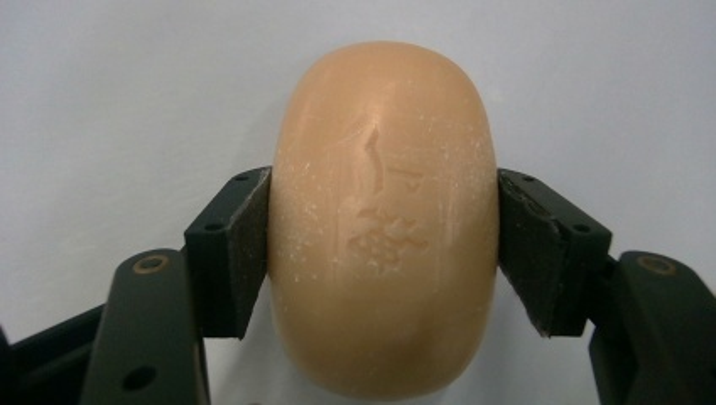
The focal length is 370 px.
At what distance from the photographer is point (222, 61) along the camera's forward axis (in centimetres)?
12.5

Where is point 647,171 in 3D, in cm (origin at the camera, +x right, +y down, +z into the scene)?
(10.0, -1.1, 12.6)

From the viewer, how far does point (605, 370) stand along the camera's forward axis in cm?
6.7

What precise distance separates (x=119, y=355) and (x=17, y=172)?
0.11 metres

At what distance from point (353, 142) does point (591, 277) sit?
0.06 metres

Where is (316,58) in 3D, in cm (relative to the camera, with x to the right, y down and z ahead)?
(-1.4, -5.0, 12.7)

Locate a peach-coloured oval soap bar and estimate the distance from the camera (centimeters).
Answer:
[384,223], 7.7 centimeters

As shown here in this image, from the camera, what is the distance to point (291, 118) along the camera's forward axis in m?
0.09

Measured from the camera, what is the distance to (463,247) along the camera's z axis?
80 millimetres

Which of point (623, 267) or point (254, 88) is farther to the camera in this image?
point (254, 88)

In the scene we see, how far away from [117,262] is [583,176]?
0.15 meters

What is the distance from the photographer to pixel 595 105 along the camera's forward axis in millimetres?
128

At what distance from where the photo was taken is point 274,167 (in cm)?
8.9

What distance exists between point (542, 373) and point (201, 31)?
0.16 meters

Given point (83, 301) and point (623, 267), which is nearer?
point (623, 267)

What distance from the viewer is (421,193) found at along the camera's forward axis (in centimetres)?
7.8

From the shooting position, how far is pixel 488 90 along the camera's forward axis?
0.13m

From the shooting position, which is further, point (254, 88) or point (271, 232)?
point (254, 88)
